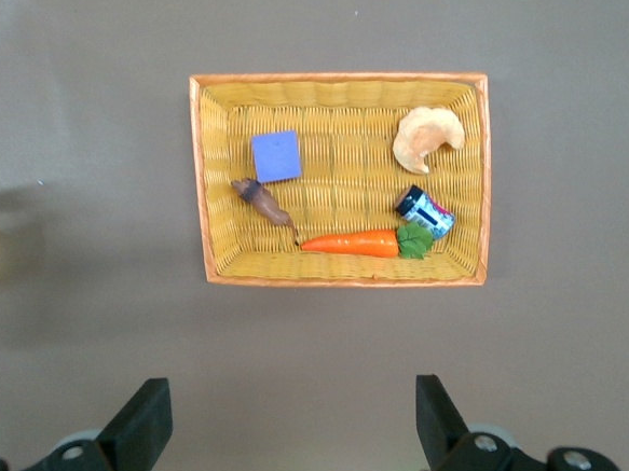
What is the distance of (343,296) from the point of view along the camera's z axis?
0.642 metres

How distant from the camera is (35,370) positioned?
2.244 ft

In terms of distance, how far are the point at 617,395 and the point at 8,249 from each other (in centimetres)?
98.5

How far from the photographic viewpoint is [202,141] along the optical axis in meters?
0.565

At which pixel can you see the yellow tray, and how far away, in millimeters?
(204, 185), 571 millimeters

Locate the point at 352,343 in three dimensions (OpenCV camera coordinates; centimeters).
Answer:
(5.9, 16.8, 65.1)

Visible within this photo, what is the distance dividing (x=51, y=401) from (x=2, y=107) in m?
0.471

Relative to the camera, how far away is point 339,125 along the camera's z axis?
1.991 ft

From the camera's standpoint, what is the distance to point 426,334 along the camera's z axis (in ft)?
2.113

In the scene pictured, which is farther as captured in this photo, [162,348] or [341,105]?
[162,348]

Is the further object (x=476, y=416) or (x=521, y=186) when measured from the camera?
(x=476, y=416)

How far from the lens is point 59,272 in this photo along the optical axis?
66.1cm

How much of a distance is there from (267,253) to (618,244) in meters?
0.528

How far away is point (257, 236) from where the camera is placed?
0.637 meters

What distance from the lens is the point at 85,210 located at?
0.646 metres

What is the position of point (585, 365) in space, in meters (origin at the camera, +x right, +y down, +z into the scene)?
(0.422, 0.204, 0.639)

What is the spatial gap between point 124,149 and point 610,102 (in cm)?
71.5
